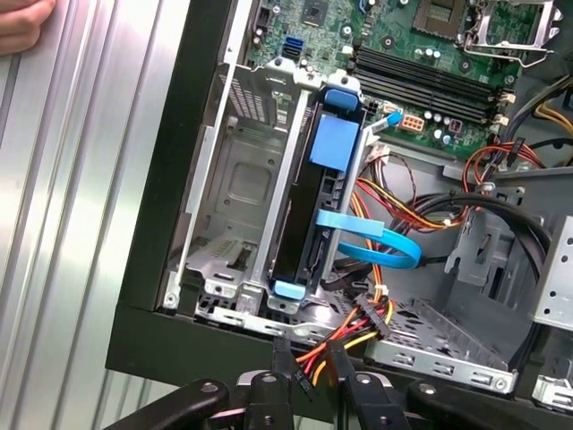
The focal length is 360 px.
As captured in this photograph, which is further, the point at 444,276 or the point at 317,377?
the point at 444,276

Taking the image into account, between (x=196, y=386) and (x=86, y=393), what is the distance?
34.4 cm

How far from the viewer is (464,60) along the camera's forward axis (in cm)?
32.7

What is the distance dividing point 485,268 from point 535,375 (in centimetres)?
12.0

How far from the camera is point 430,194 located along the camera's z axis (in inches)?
12.01

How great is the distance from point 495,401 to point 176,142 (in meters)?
0.212

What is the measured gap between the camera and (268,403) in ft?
0.311

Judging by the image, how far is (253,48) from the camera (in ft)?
1.054

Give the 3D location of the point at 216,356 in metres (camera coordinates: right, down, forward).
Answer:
(-0.036, 0.070, 0.180)

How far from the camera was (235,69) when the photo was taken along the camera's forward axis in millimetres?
190

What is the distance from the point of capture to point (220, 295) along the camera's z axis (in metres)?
0.193

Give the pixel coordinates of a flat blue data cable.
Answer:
(381, 236)

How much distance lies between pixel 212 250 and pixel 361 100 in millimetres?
146

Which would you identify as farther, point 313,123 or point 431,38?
point 431,38

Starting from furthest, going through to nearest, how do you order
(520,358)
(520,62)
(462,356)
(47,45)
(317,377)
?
(47,45)
(520,62)
(462,356)
(520,358)
(317,377)

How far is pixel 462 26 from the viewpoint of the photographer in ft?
1.060

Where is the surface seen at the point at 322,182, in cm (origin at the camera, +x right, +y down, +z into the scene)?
(2.0, -2.0, 19.4)

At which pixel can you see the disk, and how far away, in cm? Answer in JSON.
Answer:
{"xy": [295, 215], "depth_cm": 19.6}

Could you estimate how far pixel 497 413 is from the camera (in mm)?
95

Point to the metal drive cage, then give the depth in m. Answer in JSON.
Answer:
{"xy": [235, 178], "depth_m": 0.343}
